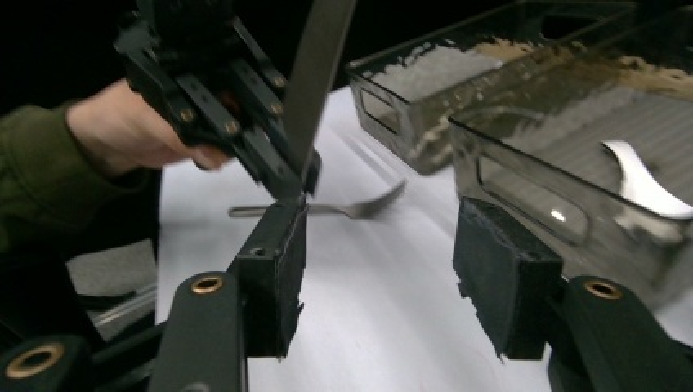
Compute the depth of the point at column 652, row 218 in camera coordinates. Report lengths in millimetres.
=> About 149 mm.
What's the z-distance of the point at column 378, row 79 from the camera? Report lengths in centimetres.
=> About 43.2 cm.
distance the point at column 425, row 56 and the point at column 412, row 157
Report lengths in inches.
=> About 7.0 in.
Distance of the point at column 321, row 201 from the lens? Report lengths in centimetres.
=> About 35.0 cm.
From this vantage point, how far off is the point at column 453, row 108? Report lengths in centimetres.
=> About 30.5 cm.
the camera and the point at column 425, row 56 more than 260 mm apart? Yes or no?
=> Yes.
